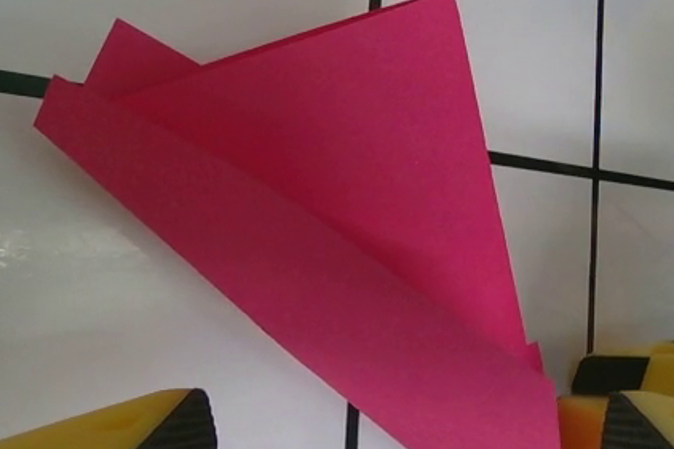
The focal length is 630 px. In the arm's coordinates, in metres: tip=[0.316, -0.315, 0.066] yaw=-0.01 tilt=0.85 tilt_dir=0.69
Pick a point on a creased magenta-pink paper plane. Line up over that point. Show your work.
Creased magenta-pink paper plane: at (312, 168)
Going straight down, the gripper lands at: (235, 356)
Error right in the image ≈ 0.010 m
Error up in the image ≈ 0.040 m
Image right, in the arm's axes = (cos(yaw), sin(yaw)) = (cos(-0.01), sin(-0.01)) = (1.000, -0.010)
Image up, in the arm's axes = (-sin(yaw), cos(yaw)) = (0.010, 1.000)
Move = error right × image right + error up × image up = 0.010 × (1.000, -0.010) + 0.040 × (0.010, 1.000) = (0.010, 0.040) m
New position = tip + move = (0.316, -0.315) + (0.010, 0.040) = (0.326, -0.275) m
Distance to move = √(0.010² + 0.040²) = 0.041 m
Lined up before the move (within 0.02 m)? 0.041 ≥ 0.02, so no
